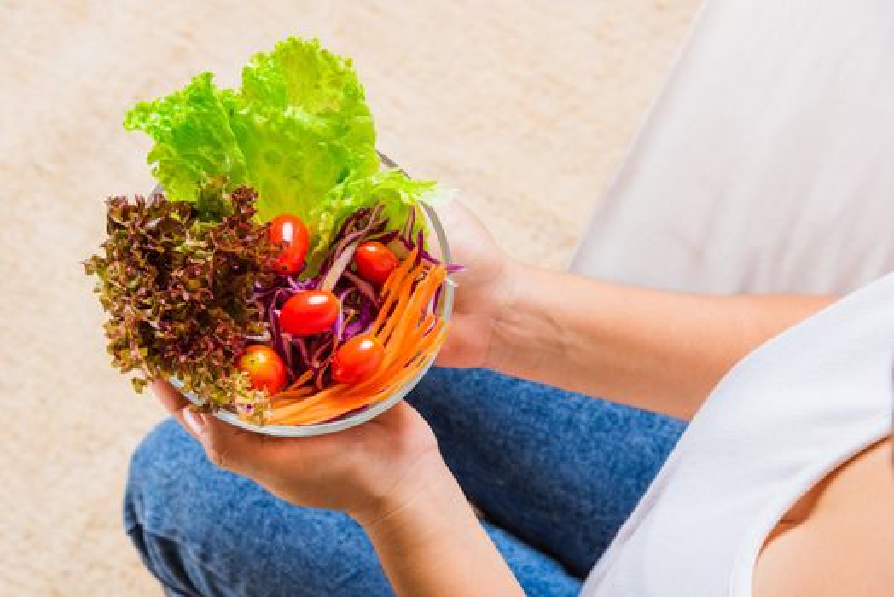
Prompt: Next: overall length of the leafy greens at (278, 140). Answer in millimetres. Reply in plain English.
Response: The estimate for the length of the leafy greens at (278, 140) is 168 mm.

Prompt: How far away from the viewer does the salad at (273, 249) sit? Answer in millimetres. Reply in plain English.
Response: Looking through the camera, the salad at (273, 249) is about 847 mm away.

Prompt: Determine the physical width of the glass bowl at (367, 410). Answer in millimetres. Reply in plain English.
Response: The glass bowl at (367, 410) has a width of 180 mm.

